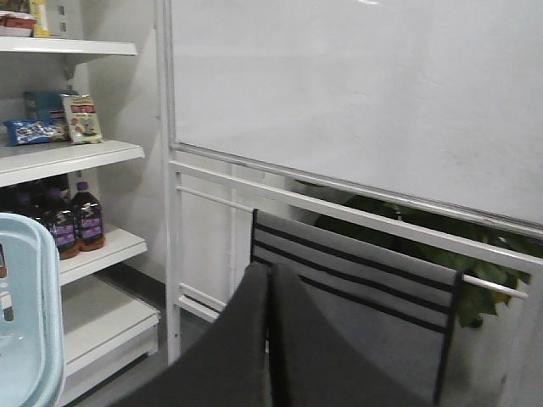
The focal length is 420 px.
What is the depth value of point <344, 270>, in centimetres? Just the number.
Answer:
75.8
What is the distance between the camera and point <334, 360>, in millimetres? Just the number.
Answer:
71
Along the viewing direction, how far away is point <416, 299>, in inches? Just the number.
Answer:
28.2
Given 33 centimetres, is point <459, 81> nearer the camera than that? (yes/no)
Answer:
no
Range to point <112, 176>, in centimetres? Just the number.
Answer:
172.0
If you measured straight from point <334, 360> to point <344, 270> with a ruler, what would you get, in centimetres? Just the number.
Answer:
70.8
